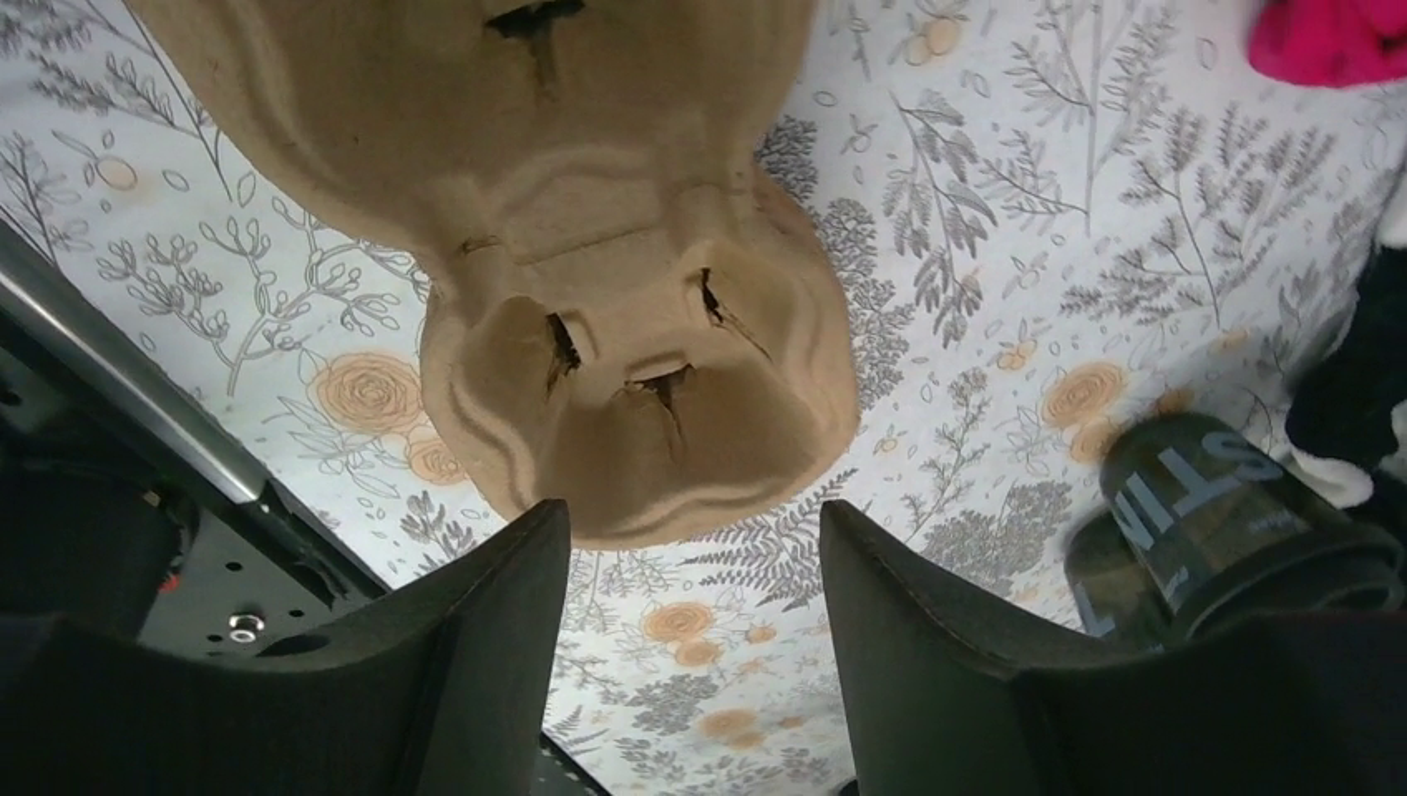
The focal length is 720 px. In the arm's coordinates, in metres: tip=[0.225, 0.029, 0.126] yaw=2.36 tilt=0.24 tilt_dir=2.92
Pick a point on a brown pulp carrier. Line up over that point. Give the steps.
Brown pulp carrier: at (631, 332)
Spot straight below the gripper: (648, 302)
Offset right in the image ≈ -0.006 m
Offset up in the image ≈ -0.010 m
Image right, in the arm's axes = (cos(yaw), sin(yaw)) = (cos(2.36), sin(2.36)) = (-0.710, 0.704)
Image up, in the arm's axes = (-sin(yaw), cos(yaw)) = (-0.704, -0.710)
Move = offset right × image right + offset up × image up = -0.006 × (-0.710, 0.704) + (-0.010) × (-0.704, -0.710) = (0.011, 0.003) m
New position = tip + move = (0.225, 0.029) + (0.011, 0.003) = (0.236, 0.032) m
Length of the move = √(0.011² + 0.003²) = 0.011 m
Lined up before moving (within 0.02 m)? 0.011 < 0.02, so yes
